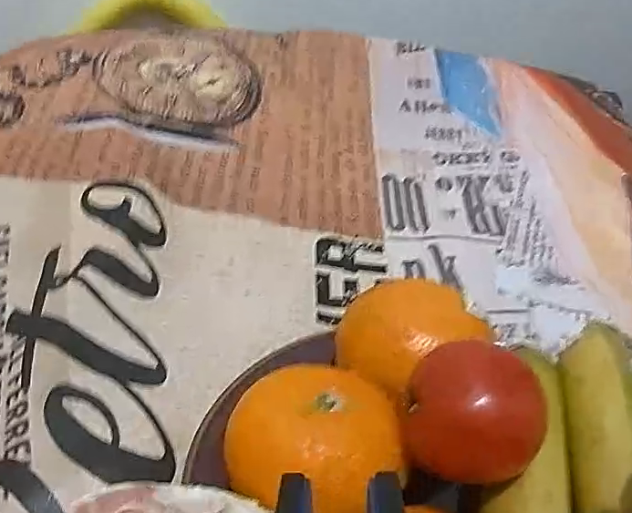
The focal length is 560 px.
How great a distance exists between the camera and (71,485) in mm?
172

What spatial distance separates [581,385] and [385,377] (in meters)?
0.08

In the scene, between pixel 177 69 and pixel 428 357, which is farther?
pixel 177 69

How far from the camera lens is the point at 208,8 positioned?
108.2 centimetres

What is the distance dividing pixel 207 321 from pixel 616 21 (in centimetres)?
147.1

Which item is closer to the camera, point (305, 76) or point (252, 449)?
point (252, 449)

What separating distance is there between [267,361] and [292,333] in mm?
45

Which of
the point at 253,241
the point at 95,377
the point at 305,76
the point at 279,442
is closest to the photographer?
the point at 279,442

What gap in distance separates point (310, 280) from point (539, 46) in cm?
126.2

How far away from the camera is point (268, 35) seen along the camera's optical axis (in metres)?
0.49

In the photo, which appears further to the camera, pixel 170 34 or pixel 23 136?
pixel 170 34

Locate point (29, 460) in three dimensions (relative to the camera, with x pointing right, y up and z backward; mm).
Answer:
(-105, -69, -175)

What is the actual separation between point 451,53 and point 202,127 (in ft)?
0.86

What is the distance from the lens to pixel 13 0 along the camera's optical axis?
949 mm

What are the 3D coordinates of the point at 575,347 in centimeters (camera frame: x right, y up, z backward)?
(11.1, -3.6, -22.0)

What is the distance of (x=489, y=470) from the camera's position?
15.5 centimetres

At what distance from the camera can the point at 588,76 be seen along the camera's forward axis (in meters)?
1.36

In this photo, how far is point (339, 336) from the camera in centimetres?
21.7

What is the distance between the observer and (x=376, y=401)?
17.8cm

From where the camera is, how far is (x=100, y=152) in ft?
1.05

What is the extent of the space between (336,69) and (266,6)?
0.75 meters

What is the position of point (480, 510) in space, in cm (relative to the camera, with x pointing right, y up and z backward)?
(5.4, -8.2, -16.4)

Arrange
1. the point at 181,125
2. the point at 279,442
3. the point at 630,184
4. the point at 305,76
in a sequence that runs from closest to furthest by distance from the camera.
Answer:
1. the point at 279,442
2. the point at 181,125
3. the point at 630,184
4. the point at 305,76
